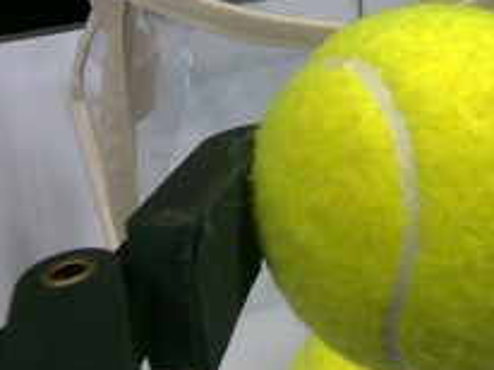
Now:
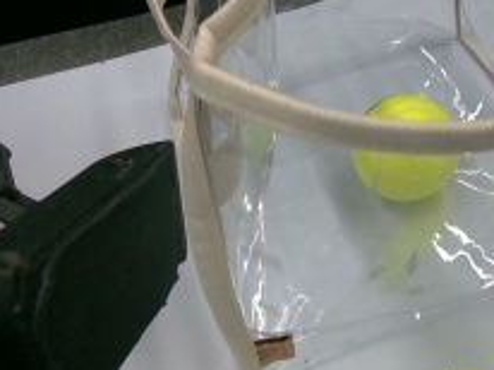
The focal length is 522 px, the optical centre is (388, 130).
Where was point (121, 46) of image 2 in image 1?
hidden
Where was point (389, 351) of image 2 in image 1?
[288, 312]
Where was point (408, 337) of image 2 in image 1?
hidden
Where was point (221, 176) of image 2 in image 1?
[139, 93]
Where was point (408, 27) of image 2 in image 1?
hidden
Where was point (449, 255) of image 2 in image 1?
hidden
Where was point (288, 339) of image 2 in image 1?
hidden
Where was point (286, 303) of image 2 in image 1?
hidden
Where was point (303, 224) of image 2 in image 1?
hidden
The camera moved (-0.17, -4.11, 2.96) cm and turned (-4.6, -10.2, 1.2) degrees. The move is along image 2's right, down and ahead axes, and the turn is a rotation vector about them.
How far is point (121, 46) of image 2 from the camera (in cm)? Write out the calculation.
Same point in image 1: hidden, so can't triangulate
Depth by eye ≈ 128.1 cm
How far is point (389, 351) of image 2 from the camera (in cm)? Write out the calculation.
Same point in image 1: (288, 312)
Lens distortion: small
Without the rotation = (288, 312) rotated by (4.6, 10.2, -1.2) degrees = (387, 264)
Disparity in y = 264 - 351 = -87 px
Pixels from centre = 264 - 130 = 134 px
Depth = (focal length · move down - pixels from centre · move ahead) / disparity = (522 · (-4.11) - 134 · 2.96) / (-87) = (-2145.42 - 396.64) / (-87) = -2542.06 / (-87) = 29.2 cm
